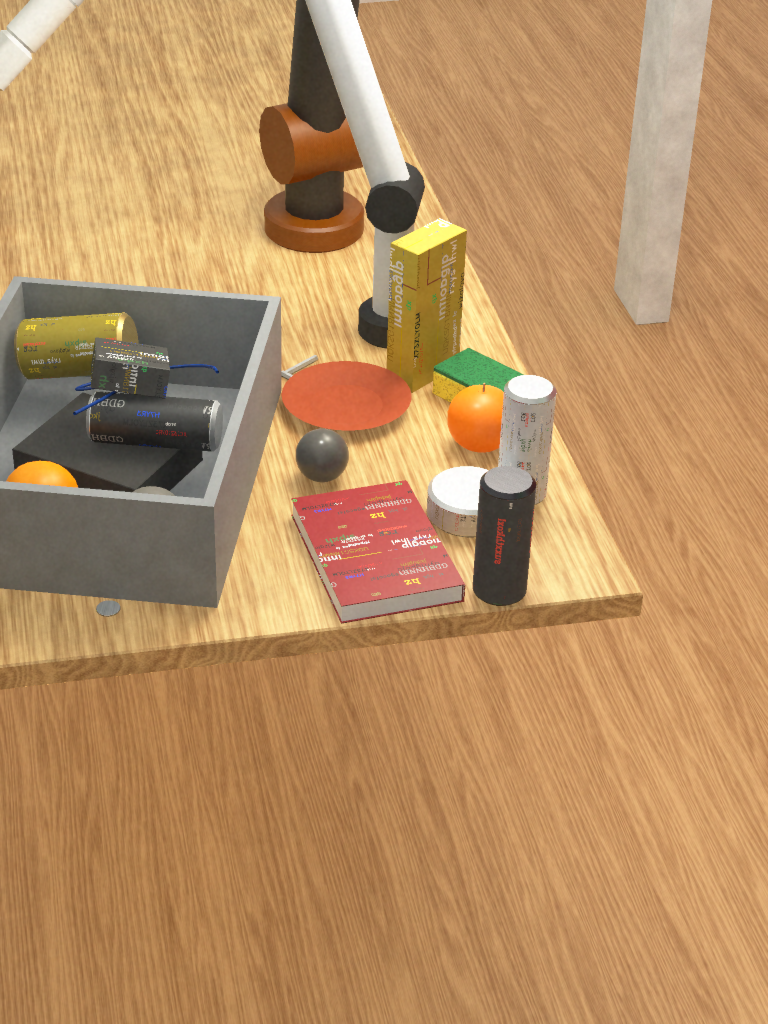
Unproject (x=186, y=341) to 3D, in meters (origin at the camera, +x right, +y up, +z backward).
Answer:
(-0.221, 0.191, -2.039)

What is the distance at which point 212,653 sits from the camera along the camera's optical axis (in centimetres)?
171.9

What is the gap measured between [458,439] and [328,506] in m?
0.186

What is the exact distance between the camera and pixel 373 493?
1877 millimetres

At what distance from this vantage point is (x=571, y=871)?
2.350 metres

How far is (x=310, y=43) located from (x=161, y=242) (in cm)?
33.9

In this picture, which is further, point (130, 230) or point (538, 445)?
point (130, 230)

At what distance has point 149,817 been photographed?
240.8cm

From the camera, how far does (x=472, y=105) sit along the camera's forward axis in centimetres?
432.4

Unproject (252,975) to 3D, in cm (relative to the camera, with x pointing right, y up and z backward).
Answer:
(-15.9, -55.9, -219.9)

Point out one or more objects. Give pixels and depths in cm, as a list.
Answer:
- ball (322, 455): 189.0 cm
- can (155, 421): 186.0 cm

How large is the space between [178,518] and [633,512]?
1.435m

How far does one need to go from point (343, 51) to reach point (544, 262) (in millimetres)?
1770

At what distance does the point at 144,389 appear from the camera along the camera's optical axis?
186.6 cm

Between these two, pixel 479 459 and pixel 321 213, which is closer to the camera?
pixel 479 459

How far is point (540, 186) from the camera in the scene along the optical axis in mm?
3979

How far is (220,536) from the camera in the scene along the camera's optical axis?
173.5 centimetres

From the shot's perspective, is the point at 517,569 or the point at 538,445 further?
the point at 538,445
